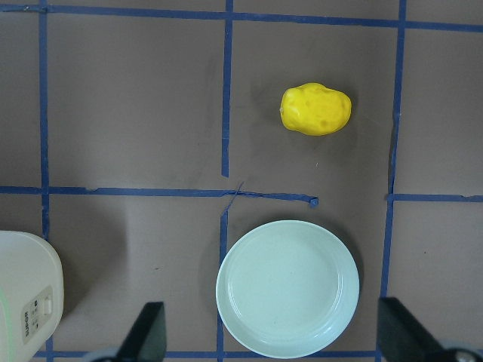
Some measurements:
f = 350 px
1. Approach-axis distance from fingertips to the cooker at 26,294, please. Answer in a sentence.
Ignoring sideways offset, the cooker at 26,294 is ahead of the fingertips along the tool axis by 213 millimeters.
2. Tell me which way, left or right, the TCP should go for the cooker at 26,294. Answer in a sentence.
For alignment with the cooker at 26,294, the direction of travel is left.
